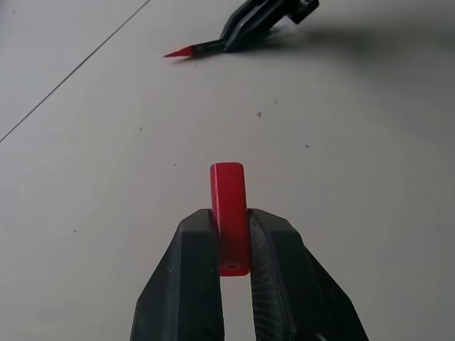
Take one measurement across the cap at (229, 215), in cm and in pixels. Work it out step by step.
Actual size ≈ 3.2 cm
Endpoints: (225, 162), (235, 275)
Size in pixels = √((235 − 225)² + (275 − 162)²) = 113 px
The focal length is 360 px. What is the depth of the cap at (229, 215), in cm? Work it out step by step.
Distance from the camera = focal length × actual size ÷ size in pixels = 360 × 3.2 ÷ 113 = 10.2 cm
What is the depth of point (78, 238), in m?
0.236
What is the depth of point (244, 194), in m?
0.101
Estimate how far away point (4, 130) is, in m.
0.293
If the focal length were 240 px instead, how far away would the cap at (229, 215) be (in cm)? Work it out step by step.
Distance from the camera = focal length × actual size ÷ size in pixels = 240 × 3.2 ÷ 113 = 6.8 cm
